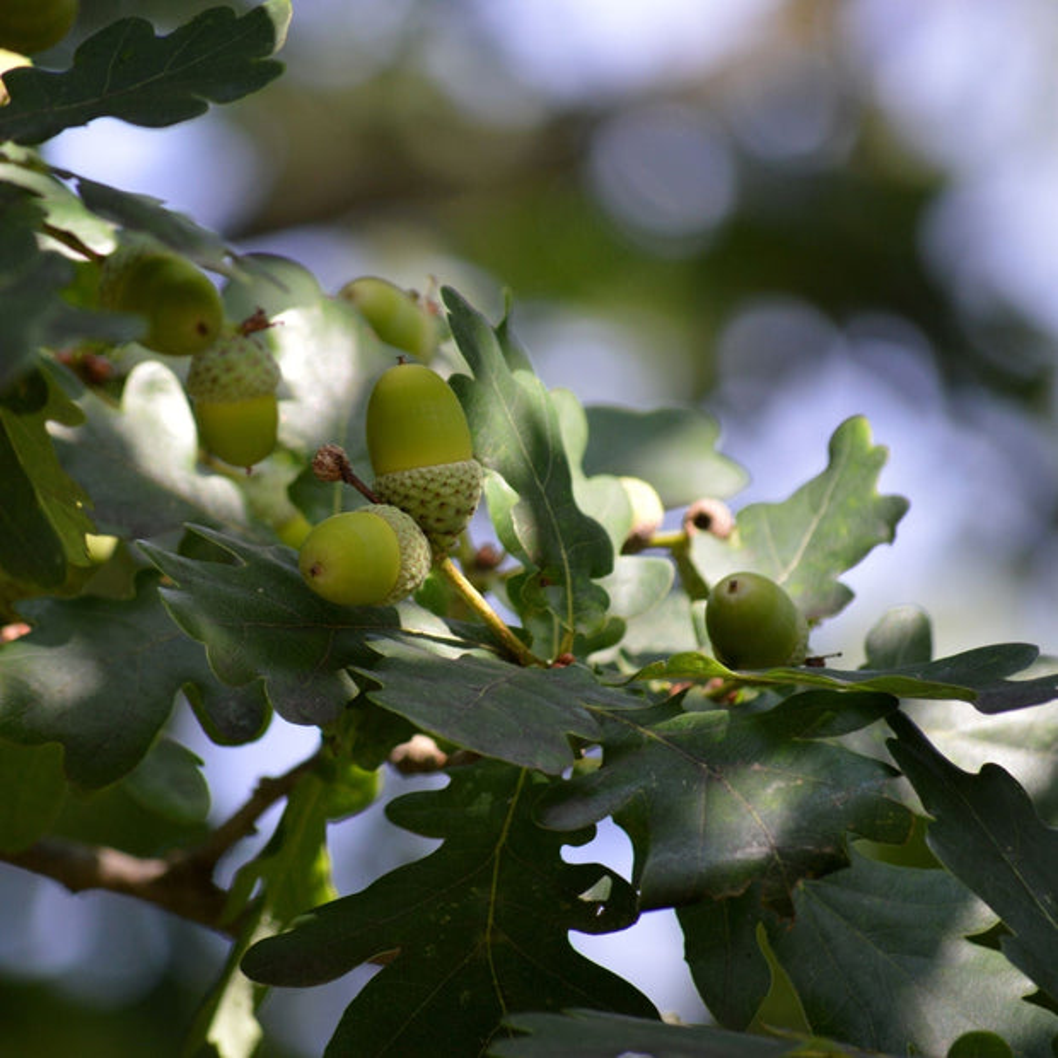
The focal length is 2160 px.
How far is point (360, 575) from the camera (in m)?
0.276
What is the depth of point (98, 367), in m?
0.354
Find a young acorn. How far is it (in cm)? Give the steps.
Location: (422, 451)
Edges: (396, 366), (451, 545)
Span in the image = √((451 − 396)² + (545 − 366)²) = 187 px
Actual span ≈ 2.5 cm
Distance from the camera = focal length × actual span / span in the image = 2160 × 2.5 / 187 = 28.9 cm
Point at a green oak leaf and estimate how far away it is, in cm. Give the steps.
Location: (461, 925)
Edges: (256, 980), (604, 867)
Span in the image = √((604 − 256)² + (980 − 867)²) = 366 px
Actual span ≈ 4.8 cm
Distance from the camera = focal length × actual span / span in the image = 2160 × 4.8 / 366 = 28.3 cm
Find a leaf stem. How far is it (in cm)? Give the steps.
Location: (487, 613)
Edges: (441, 558), (533, 664)
Span in the image = √((533 − 441)² + (664 − 558)²) = 140 px
Actual span ≈ 2.0 cm
Distance from the camera = focal length × actual span / span in the image = 2160 × 2.0 / 140 = 30.9 cm
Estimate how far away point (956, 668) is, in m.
0.276
